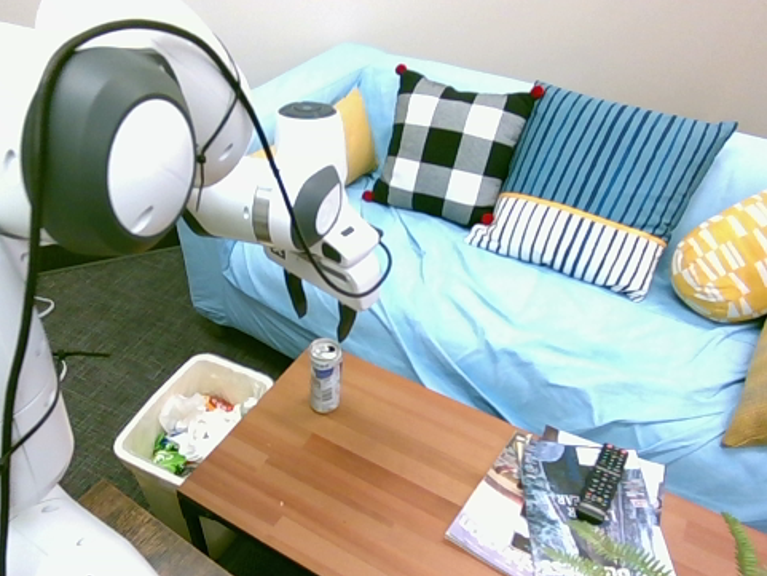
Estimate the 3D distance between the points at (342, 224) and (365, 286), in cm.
8.5
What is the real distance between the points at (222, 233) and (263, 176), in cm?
8.6
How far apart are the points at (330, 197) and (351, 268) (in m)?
0.119
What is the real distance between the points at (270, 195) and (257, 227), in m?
0.039
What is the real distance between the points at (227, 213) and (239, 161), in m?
0.200
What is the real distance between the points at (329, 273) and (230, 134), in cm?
39.6
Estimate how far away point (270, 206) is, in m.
0.689
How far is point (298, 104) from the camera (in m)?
0.729
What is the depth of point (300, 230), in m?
0.695
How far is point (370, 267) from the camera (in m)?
0.821
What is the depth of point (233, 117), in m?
0.475
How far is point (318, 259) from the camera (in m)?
0.867
